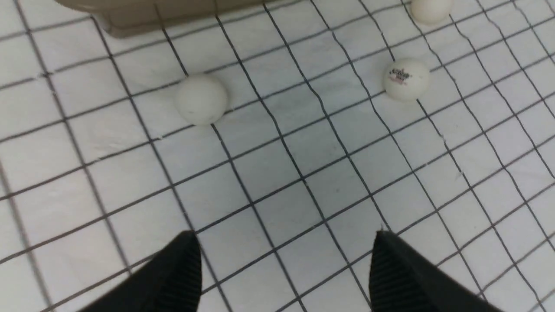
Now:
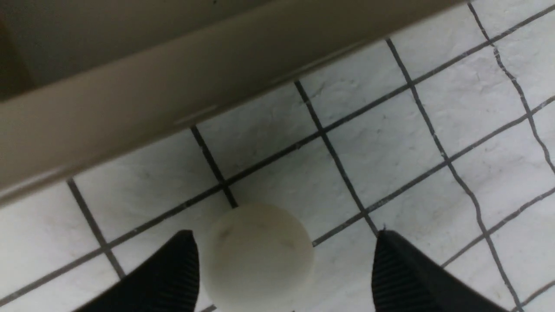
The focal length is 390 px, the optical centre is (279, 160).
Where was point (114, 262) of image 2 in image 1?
[134, 109]
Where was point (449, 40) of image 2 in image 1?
[304, 35]
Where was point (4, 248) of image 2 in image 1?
[86, 97]
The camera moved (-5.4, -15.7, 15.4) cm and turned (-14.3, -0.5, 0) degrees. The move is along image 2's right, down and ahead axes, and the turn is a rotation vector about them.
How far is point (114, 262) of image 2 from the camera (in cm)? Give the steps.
In image 1: (134, 109)
Lens distortion: small
Without the rotation = (134, 109) rotated by (14.3, 0.5, 0) degrees = (128, 5)
Shift in y = 5 - 262 = -257 px
Pixels from centre = 5 - 160 = -155 px
Depth = (focal length * move down - pixels from centre * move ahead) / shift = (390 * (-15.7) - (-155) * 15.4) / (-257) = (-6123 - (-2387)) / (-257) = -3736 / (-257) = 14.5 cm
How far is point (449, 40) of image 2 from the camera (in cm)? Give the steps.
In image 1: (304, 35)
Lens distortion: small
Without the rotation = (304, 35) rotated by (14.3, 0.5, 0) degrees = (311, -85)
Shift in x = 311 - 449 = -138 px
Pixels from centre = 311 - 279 = 32 px
Depth = (focal length * move right - pixels from centre * move ahead) / shift = (390 * (-5.4) - 32 * 15.4) / (-138) = (-2106 - 492.8) / (-138) = -2598.8 / (-138) = 18.8 cm
